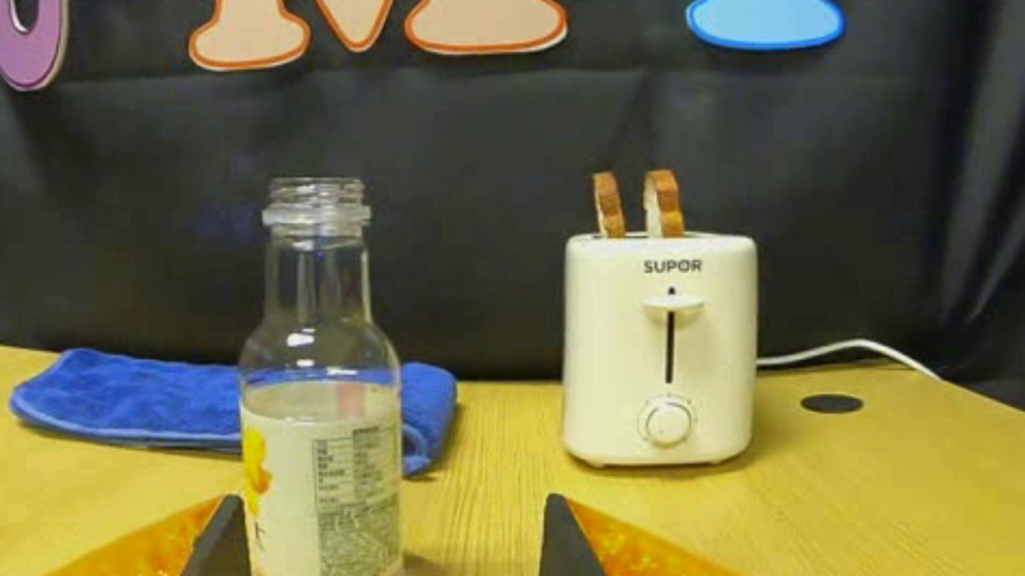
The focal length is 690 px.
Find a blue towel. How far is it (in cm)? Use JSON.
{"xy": [105, 395], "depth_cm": 48.9}
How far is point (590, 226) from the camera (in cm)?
61.4
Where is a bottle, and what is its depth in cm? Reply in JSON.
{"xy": [315, 362], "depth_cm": 23.0}
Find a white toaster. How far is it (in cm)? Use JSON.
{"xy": [653, 286], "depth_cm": 38.6}
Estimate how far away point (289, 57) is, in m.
0.650
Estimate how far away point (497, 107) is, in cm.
62.0
